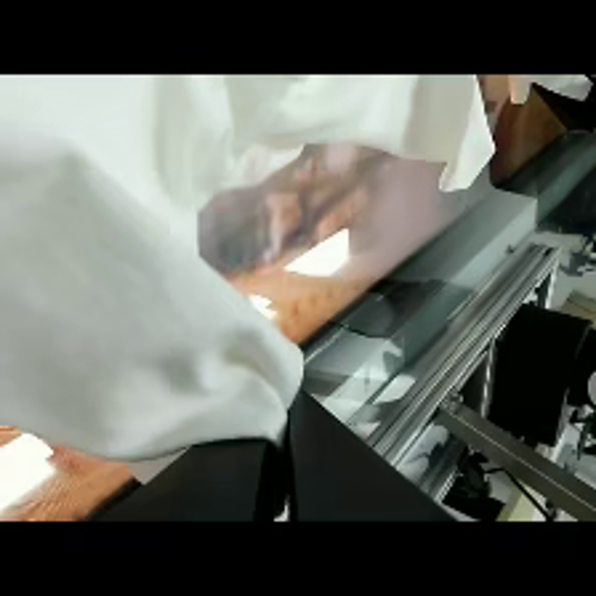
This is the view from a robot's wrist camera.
Question: i need the depth for the surface at (x=416, y=216)
Round it.
Answer: about 0.47 metres

Question: distance camera the surface at (x=528, y=166)
Round it.
Answer: about 0.69 metres

Question: How far apart, point to point, are the surface at (x=373, y=440) and the surface at (x=17, y=506)? Round it.
Answer: about 0.31 metres

Question: I'd like to know the distance between the surface at (x=528, y=166) and the surface at (x=150, y=99). Round it.
Answer: about 0.57 metres

Question: Tell me the distance between the camera and the surface at (x=238, y=251). Round it.
Answer: about 0.30 metres

Question: Can you tell how far the surface at (x=150, y=99) is from the camera? Round it.
Answer: about 0.22 metres

Question: From the camera's viewpoint, is the surface at (x=373, y=440) closer in than the surface at (x=288, y=315)? Reply YES or NO.
Answer: NO

